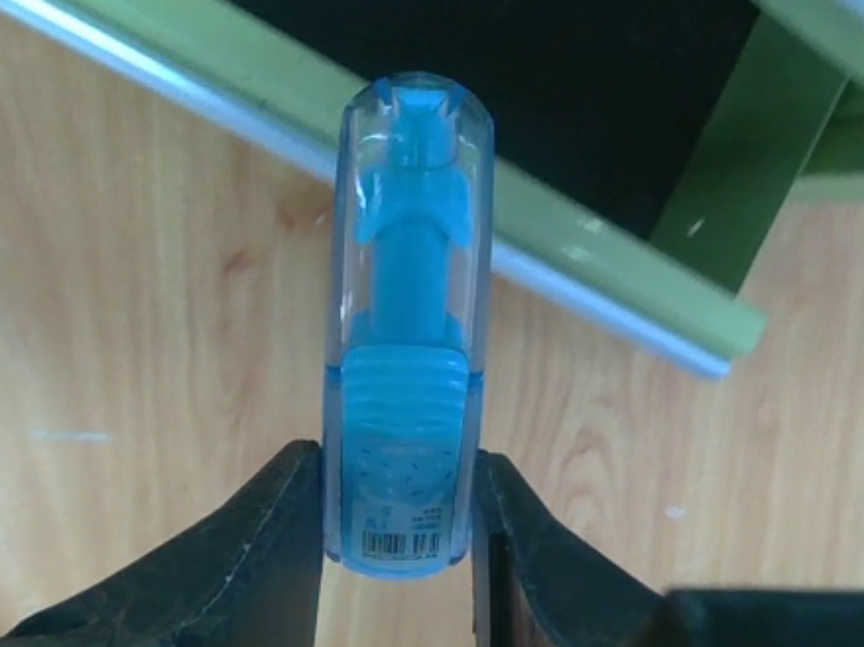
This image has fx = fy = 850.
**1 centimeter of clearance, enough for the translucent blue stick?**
no

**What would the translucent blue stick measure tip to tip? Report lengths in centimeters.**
7.7 centimeters

